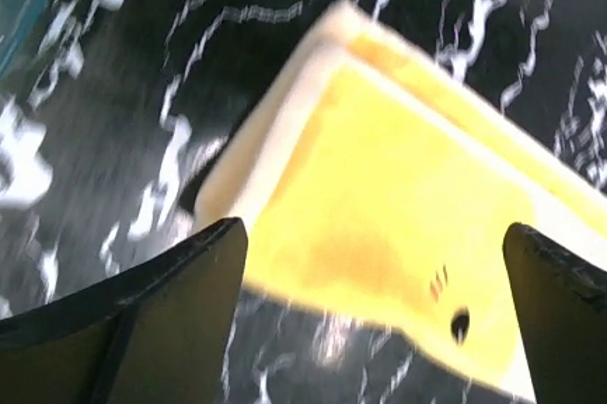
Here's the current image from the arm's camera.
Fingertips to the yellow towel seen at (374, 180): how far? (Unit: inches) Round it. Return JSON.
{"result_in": 4}
